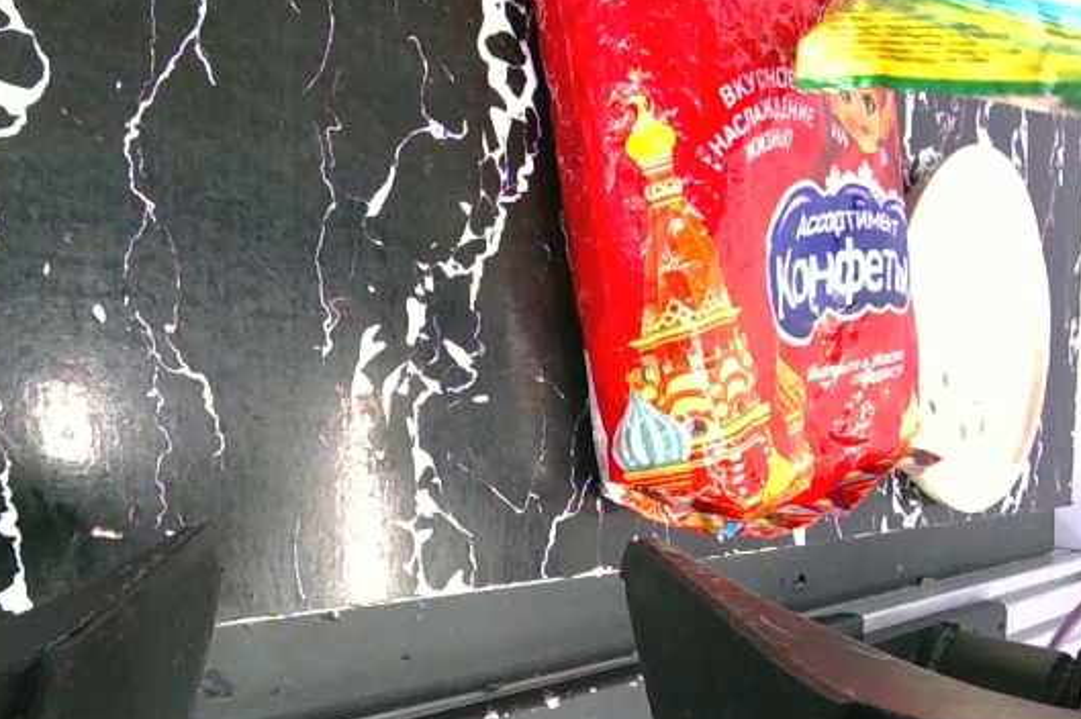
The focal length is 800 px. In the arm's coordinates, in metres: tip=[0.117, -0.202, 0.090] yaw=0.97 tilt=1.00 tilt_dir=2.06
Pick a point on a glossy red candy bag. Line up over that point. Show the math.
Glossy red candy bag: at (734, 211)
Going straight down, the gripper lands at: (247, 518)
Error right in the image ≈ 0.146 m
Error up in the image ≈ 0.098 m
Image right, in the arm's axes = (cos(yaw), sin(yaw)) = (cos(0.97), sin(0.97)) = (0.565, 0.825)
Image up, in the arm's axes = (-sin(yaw), cos(yaw)) = (-0.825, 0.565)
Move = error right · image right + error up · image up = 0.146 · (0.565, 0.825) + 0.098 · (-0.825, 0.565) = (0.002, 0.176) m
New position = tip + move = (0.117, -0.202) + (0.002, 0.176) = (0.119, -0.026) m
Length of the move = √(0.002² + 0.176²) = 0.176 m
Already lined up (within 0.02 m)? 0.176 ≥ 0.02, so no
